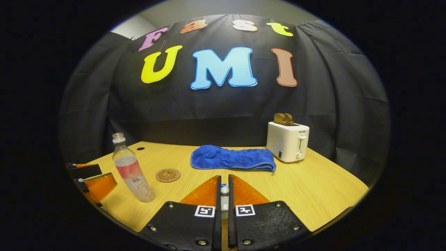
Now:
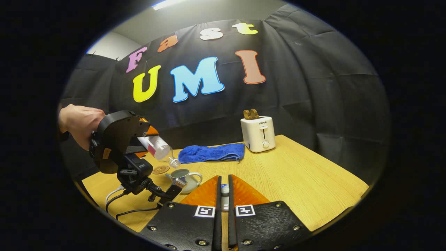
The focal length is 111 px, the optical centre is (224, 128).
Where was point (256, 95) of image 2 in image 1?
[285, 99]
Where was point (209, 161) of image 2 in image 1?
[235, 169]
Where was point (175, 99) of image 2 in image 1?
[193, 86]
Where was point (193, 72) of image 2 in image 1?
[222, 59]
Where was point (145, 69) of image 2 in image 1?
[162, 48]
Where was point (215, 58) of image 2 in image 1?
[249, 49]
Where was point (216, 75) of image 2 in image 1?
[249, 67]
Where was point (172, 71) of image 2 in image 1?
[195, 54]
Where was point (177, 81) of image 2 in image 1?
[200, 66]
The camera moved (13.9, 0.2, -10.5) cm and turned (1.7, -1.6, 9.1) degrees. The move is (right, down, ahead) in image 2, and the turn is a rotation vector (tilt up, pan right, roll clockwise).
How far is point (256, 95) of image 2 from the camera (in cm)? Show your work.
Match in image 1: (285, 99)
Lens distortion: too large to triangulate
Depth by eye ≈ 64.2 cm
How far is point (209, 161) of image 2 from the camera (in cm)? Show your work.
Match in image 1: (235, 169)
Lens distortion: too large to triangulate
Depth by eye ≈ 47.1 cm
